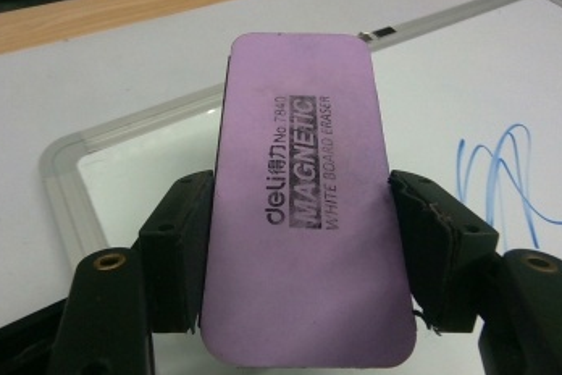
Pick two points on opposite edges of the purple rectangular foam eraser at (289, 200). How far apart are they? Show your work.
Actual span: about 4.4 cm
Endpoints: (215, 200), (391, 200)
Span in pixels = 391 - 215 = 176 px
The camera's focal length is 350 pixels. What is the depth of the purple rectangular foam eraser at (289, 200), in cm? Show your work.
Depth = focal length * actual span / span in pixels = 350 * 4.4 / 176 = 8.8 cm
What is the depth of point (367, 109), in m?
0.101
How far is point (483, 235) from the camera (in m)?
0.066
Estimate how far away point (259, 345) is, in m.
0.077
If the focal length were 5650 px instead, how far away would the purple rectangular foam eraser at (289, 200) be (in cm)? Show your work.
Depth = focal length * actual span / span in pixels = 5650 * 4.4 / 176 = 141.3 cm
